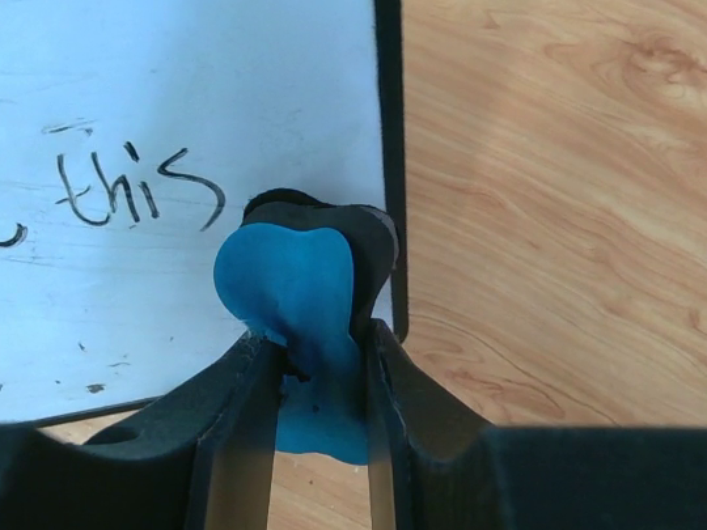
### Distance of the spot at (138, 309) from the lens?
approximately 179 mm

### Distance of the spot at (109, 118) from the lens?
approximately 128 mm

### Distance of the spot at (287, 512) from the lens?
approximately 243 mm

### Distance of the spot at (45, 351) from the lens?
approximately 185 mm

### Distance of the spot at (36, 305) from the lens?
approximately 168 mm

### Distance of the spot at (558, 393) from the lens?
approximately 255 mm

